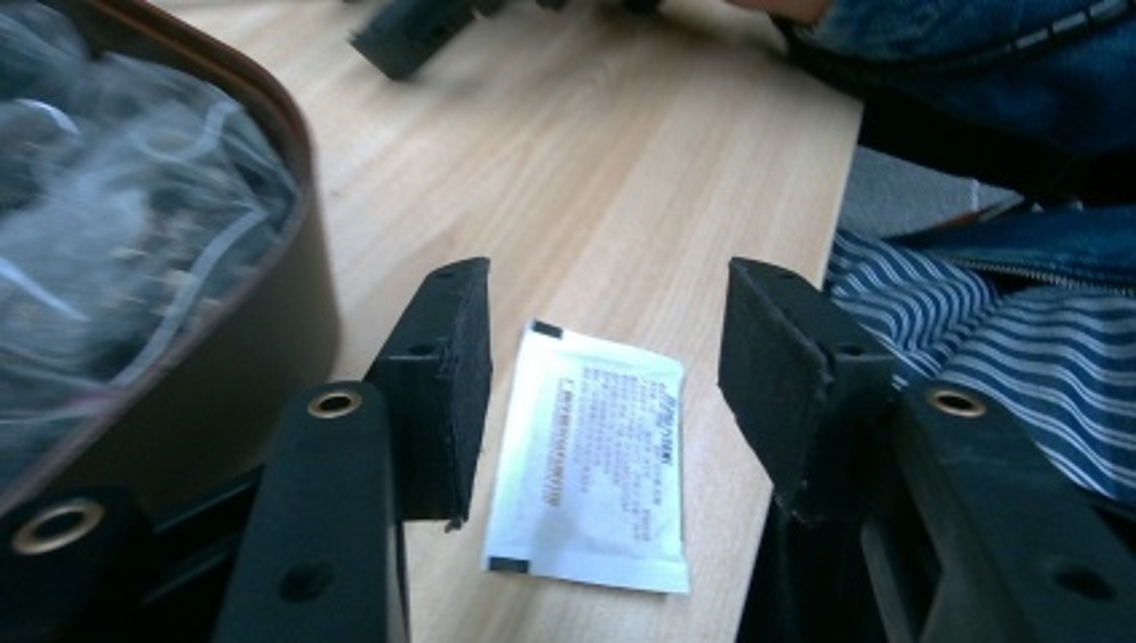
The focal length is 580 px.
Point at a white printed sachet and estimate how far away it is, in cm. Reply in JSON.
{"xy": [590, 464], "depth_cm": 15.7}
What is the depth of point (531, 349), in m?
0.172
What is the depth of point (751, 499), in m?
0.163
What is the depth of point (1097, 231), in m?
0.253
